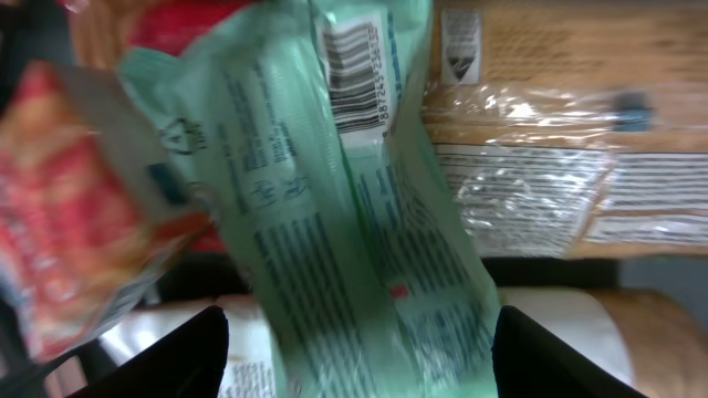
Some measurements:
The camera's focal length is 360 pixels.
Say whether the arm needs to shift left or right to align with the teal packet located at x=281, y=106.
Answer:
left
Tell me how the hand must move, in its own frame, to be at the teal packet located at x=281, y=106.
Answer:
left 17 mm, up 55 mm, forward 16 mm
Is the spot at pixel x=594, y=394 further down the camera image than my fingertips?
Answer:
yes
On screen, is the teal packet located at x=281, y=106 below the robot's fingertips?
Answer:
no
